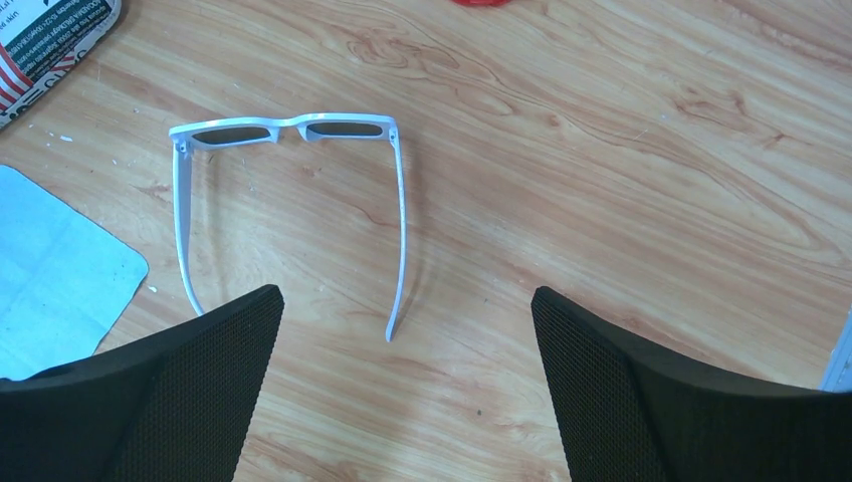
Do I correct left or right to get aligned with the light blue cloth located at (72, 271)?
1. left
2. right
Answer:
1. left
how far forward along the tool axis is the light blue cloth located at (72, 271) relative to the finger tips
1. 99 millimetres
2. 48 millimetres
Answer:
1. 99 millimetres
